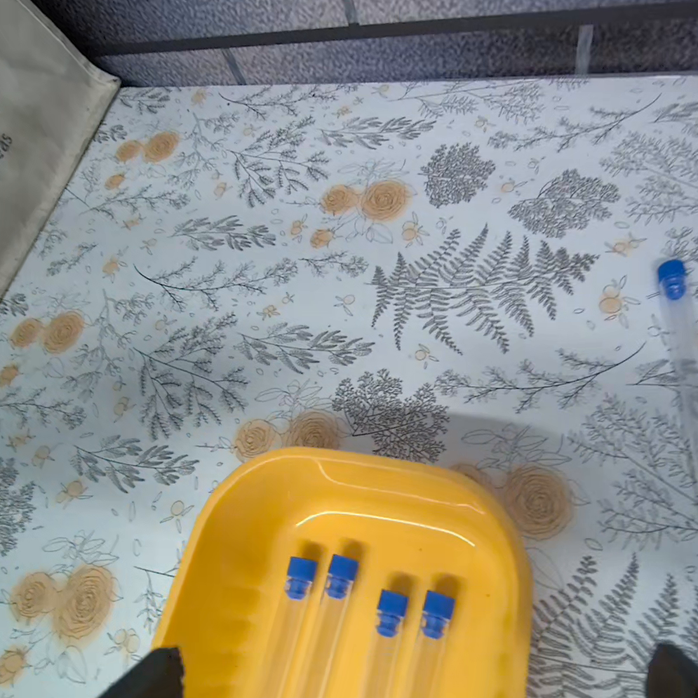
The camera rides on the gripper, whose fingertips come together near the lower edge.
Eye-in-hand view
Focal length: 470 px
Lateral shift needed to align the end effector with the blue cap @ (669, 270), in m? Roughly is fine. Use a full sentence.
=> The lateral offset of the blue cap @ (669, 270) from the gripper fingertips is 0.16 m right.
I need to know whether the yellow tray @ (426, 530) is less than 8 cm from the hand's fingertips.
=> No.
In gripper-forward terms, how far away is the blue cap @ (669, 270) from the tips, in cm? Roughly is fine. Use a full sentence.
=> Moving straight along its axis, the tool tip reaches the level of the blue cap @ (669, 270) after 23 cm.
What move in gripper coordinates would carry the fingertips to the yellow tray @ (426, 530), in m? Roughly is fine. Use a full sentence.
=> The fingertips will meet the yellow tray @ (426, 530) after a gripper-frame move of 0.01 m right, 0.09 m down and 0.15 m forward.
